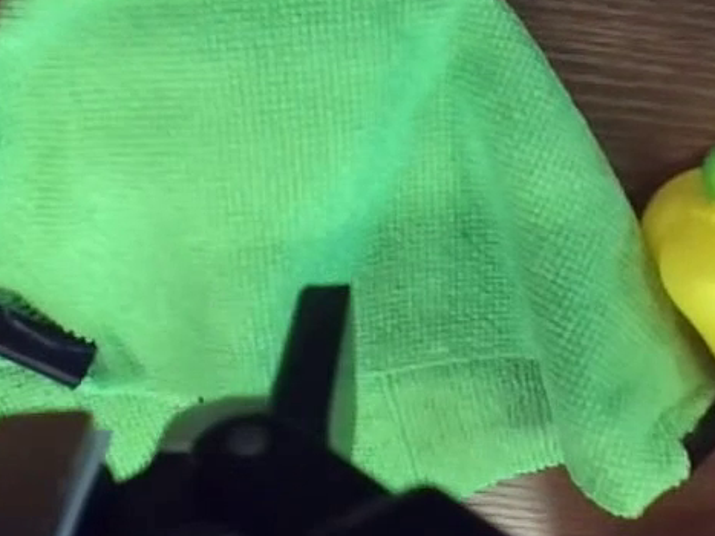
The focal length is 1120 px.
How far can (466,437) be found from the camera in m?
0.277

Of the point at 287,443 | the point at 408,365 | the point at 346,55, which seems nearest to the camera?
the point at 287,443

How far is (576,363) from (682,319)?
0.027m

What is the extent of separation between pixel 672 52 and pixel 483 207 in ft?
0.187

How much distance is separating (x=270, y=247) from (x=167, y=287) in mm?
27

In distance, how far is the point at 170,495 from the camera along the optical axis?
116 mm

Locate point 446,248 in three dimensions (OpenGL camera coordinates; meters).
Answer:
(0.021, 0.005, -0.262)

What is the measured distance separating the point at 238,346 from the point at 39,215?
0.054 metres

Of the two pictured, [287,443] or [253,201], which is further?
[253,201]

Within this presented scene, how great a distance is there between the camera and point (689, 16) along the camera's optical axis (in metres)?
0.248

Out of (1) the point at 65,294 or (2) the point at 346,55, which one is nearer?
(2) the point at 346,55

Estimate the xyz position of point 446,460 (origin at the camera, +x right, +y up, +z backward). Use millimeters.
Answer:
(22, -47, -280)

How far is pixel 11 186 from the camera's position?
0.261m

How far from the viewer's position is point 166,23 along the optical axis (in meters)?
0.245

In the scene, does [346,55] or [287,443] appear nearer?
[287,443]

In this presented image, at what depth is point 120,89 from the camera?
251mm

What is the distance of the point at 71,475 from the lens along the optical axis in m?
0.110

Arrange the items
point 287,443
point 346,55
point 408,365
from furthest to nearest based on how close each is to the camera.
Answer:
1. point 408,365
2. point 346,55
3. point 287,443

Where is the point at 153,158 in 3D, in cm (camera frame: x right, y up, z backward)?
(-4.5, 2.5, -25.6)

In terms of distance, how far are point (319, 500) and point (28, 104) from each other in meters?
0.173

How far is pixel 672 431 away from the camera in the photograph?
0.253m

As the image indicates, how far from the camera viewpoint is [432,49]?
23.9cm
